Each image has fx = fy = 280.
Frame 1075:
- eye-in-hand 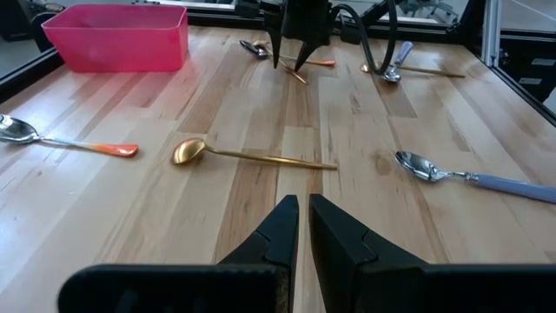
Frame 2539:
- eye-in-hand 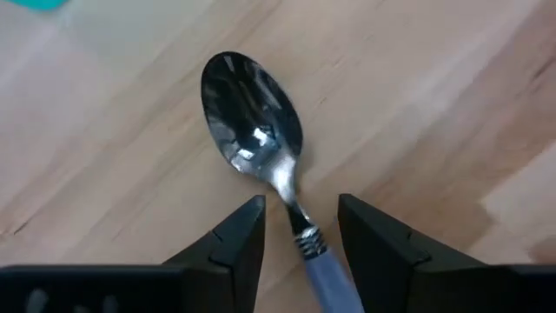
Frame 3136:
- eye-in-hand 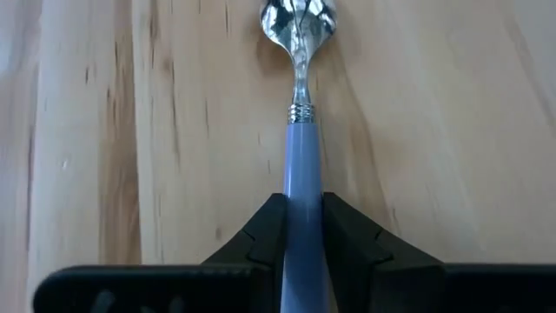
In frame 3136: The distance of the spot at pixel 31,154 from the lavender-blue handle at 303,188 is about 4 in.
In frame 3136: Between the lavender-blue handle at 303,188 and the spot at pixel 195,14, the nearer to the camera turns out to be the lavender-blue handle at 303,188.
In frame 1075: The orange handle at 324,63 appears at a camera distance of 19 in.
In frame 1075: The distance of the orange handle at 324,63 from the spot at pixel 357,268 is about 19 in.
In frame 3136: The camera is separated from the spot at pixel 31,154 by 5 in.
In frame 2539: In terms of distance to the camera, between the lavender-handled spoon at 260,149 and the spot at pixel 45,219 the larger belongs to the spot at pixel 45,219.
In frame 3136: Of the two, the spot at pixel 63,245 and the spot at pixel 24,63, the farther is the spot at pixel 24,63.
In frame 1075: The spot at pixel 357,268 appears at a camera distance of 2 in.
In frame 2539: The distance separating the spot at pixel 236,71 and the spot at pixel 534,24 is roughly 4 in.
